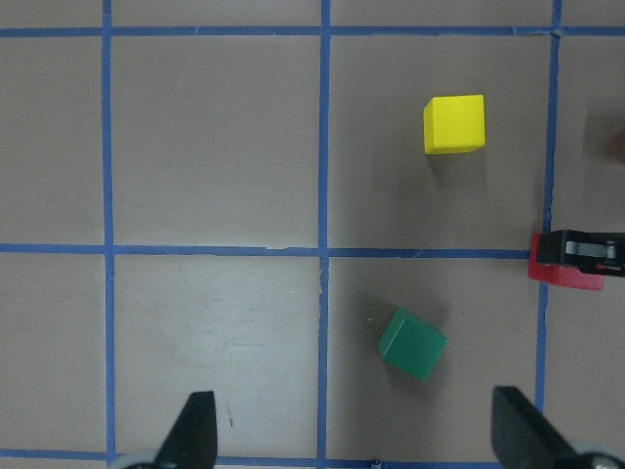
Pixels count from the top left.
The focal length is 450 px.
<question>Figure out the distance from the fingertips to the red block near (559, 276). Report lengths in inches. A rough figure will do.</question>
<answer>14 inches.</answer>
